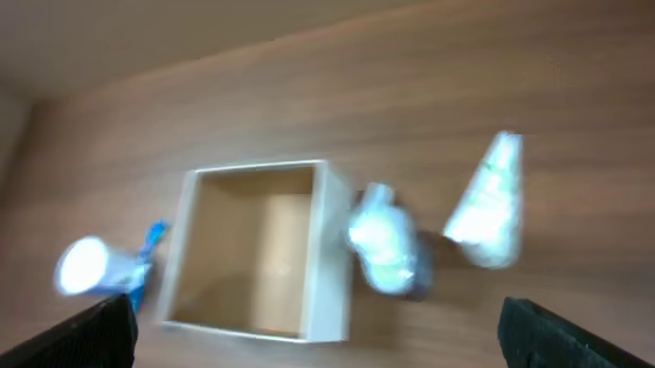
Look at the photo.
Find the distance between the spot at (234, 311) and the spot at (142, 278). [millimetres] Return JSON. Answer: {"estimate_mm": 179}
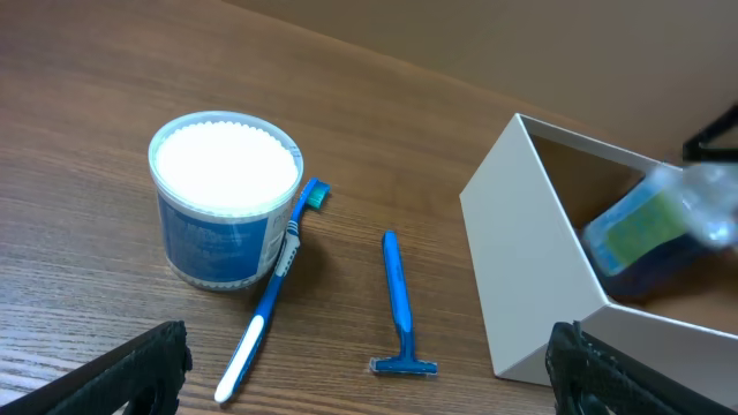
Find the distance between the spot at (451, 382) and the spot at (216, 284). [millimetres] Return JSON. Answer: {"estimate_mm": 163}
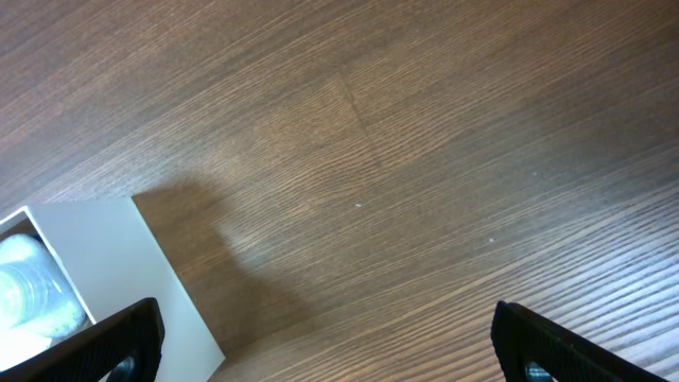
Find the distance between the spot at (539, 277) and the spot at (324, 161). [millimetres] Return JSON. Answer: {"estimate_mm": 215}
